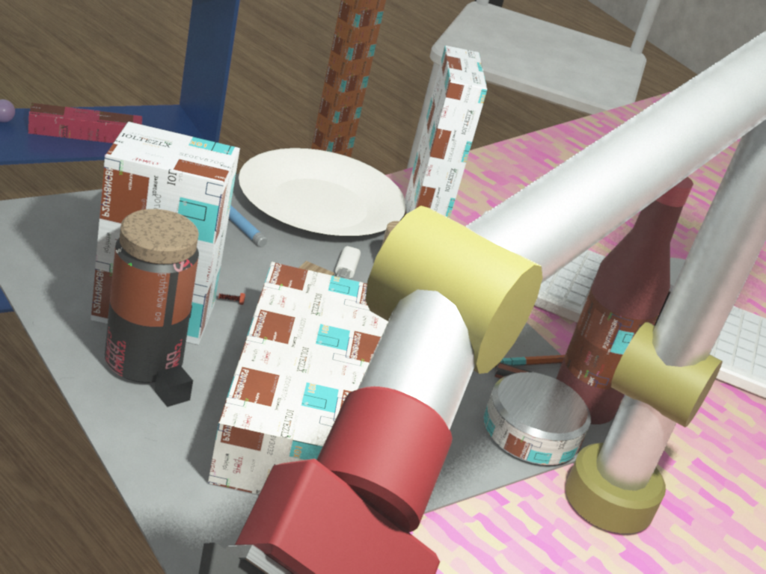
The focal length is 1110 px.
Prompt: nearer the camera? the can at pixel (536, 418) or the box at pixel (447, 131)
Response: Should be the can.

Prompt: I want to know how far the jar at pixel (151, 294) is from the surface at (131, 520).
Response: It's about 95.6cm.

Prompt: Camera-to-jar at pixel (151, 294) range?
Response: Around 83.4cm.

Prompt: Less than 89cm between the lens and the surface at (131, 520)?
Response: No.

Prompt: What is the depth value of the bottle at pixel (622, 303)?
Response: It's roughly 90.3cm from the lens.

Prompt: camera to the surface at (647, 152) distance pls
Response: It's roughly 56.4cm from the lens.

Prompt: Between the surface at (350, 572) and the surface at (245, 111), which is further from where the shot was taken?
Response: That's the surface at (245, 111).

